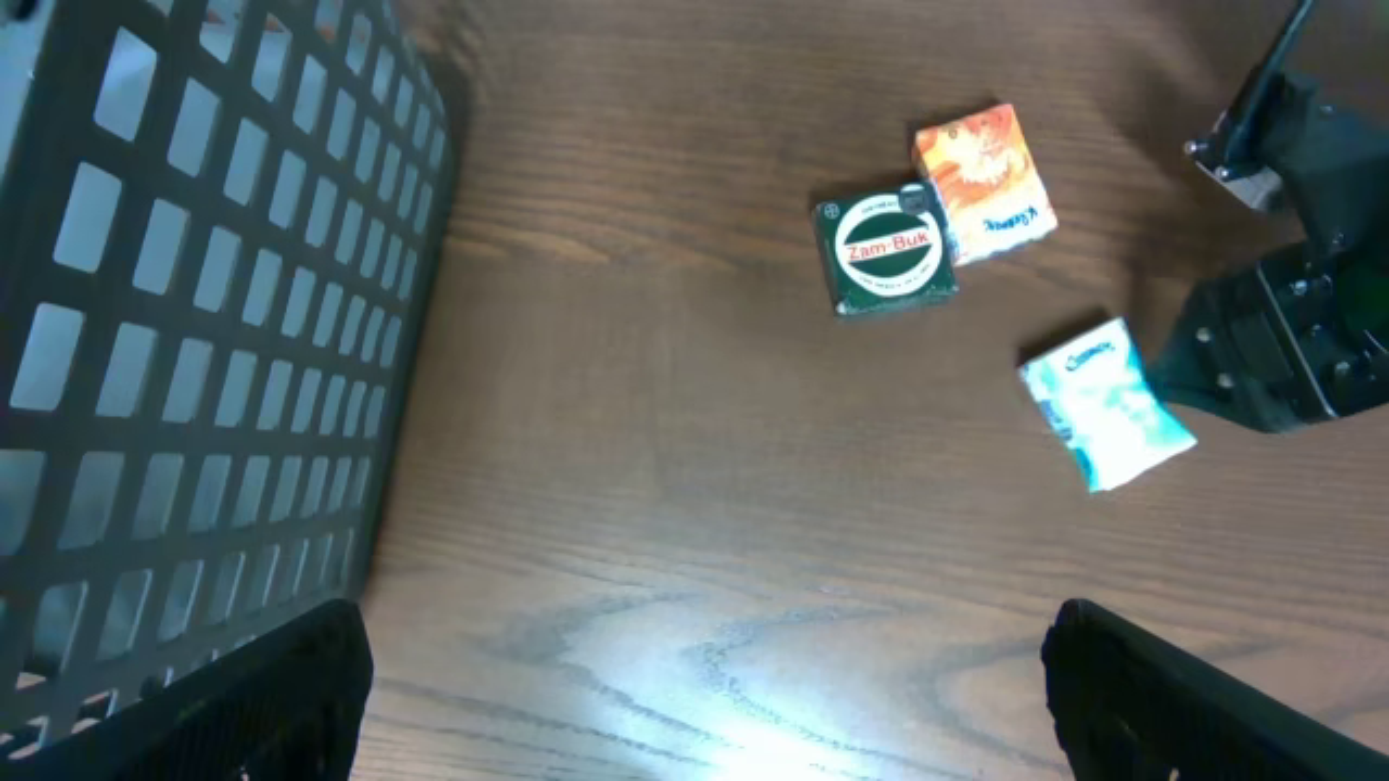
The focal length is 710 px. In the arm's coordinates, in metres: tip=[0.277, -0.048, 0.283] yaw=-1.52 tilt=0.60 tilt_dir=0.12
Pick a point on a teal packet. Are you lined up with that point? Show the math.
Teal packet: pixel (1116, 426)
Where the gripper would land if lowered straight down: (722, 533)
Offset right in the picture ≈ 0.201 m
Offset up in the picture ≈ 0.058 m
Picture right, in the arm's axes = (cos(yaw), sin(yaw)) = (cos(-1.52), sin(-1.52)) = (0.051, -0.999)
Picture up, in the arm's axes = (-sin(yaw), cos(yaw)) = (0.999, 0.051)
Move = offset right × picture right + offset up × picture up = 0.201 × (0.051, -0.999) + 0.058 × (0.999, 0.051) = (0.068, -0.198) m
Target = tip + move = (0.277, -0.048) + (0.068, -0.198) = (0.345, -0.246) m
Length of the move = √(0.068² + (-0.198)²) = 0.209 m
Lined up (within 0.02 m)? 0.209 ≥ 0.02, so no
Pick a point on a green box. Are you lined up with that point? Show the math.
Green box: pixel (880, 228)
Where the gripper would land if lowered straight down: (722, 533)
Offset right in the picture ≈ 0.082 m
Offset up in the picture ≈ 0.161 m
Picture right, in the arm's axes = (cos(yaw), sin(yaw)) = (cos(-1.52), sin(-1.52)) = (0.051, -0.999)
Picture up, in the arm's axes = (-sin(yaw), cos(yaw)) = (0.999, 0.051)
Move = offset right × picture right + offset up × picture up = 0.082 × (0.051, -0.999) + 0.161 × (0.999, 0.051) = (0.165, -0.074) m
Target = tip + move = (0.277, -0.048) + (0.165, -0.074) = (0.442, -0.122) m
Length of the move = √(0.165² + (-0.074)²) = 0.181 m
Lined up (within 0.02 m)? 0.181 ≥ 0.02, so no
